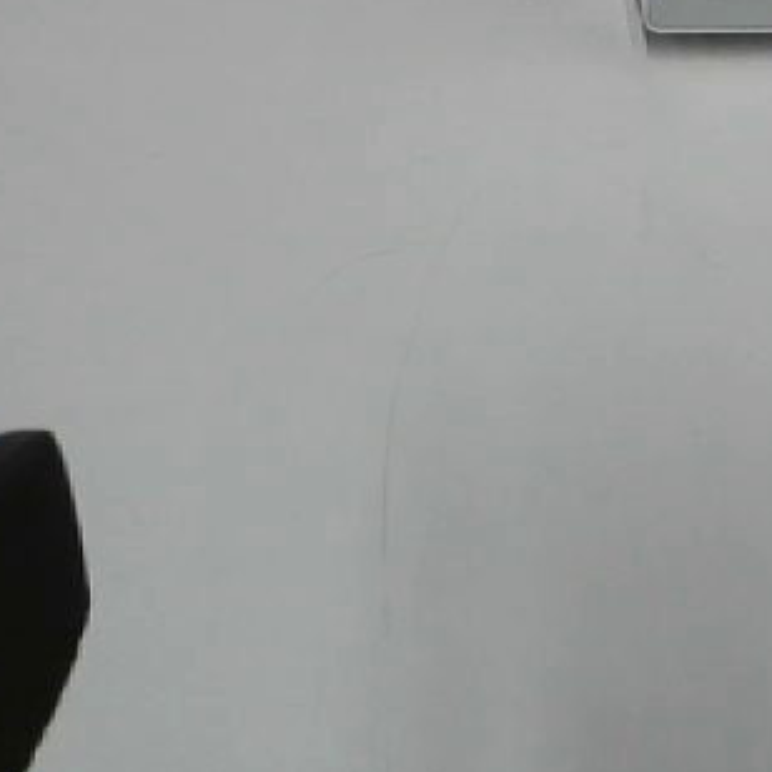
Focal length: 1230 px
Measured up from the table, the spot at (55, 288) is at 0.0 centimeters.
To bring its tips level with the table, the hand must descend 24.6 centimeters.
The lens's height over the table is 35.8 centimeters.
